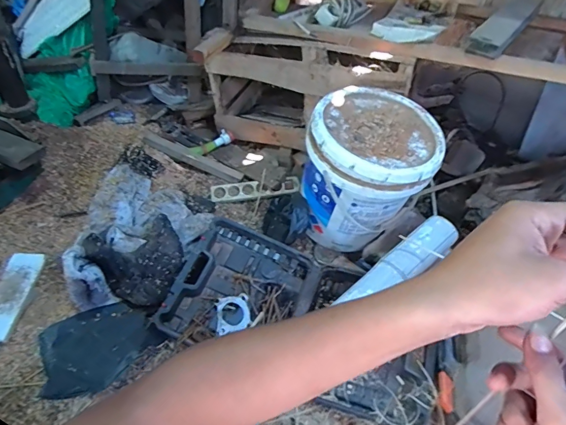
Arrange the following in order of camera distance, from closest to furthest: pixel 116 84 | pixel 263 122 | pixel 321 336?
pixel 321 336 → pixel 263 122 → pixel 116 84

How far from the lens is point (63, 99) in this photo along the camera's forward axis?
1.278 m

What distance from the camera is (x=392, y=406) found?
0.745 meters

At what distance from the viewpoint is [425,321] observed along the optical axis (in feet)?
0.828

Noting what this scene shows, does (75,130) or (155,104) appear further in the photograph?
(155,104)

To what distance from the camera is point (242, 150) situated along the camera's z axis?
1.315 meters

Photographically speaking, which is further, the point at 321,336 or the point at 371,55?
the point at 371,55

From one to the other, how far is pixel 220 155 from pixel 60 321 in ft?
2.326

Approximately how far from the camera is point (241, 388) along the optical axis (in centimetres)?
28.9

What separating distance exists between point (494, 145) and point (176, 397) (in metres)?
1.529

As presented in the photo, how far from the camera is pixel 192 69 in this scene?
4.615 ft

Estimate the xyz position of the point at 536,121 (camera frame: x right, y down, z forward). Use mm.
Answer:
(882, -318, 1415)

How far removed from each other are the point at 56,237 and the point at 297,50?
2.626 ft

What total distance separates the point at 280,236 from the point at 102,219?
474 millimetres

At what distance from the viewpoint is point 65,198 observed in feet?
3.434

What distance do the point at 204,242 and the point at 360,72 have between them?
584mm

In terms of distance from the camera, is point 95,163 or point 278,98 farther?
point 278,98

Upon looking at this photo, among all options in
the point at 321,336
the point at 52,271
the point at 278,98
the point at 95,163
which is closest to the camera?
the point at 321,336

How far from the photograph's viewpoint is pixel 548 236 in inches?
10.22

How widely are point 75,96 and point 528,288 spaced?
1479mm

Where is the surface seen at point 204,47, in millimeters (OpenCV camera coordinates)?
(-201, -419, 972)

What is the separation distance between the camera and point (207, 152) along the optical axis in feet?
4.379

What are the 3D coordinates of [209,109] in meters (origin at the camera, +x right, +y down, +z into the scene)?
(-0.284, -0.394, 1.474)
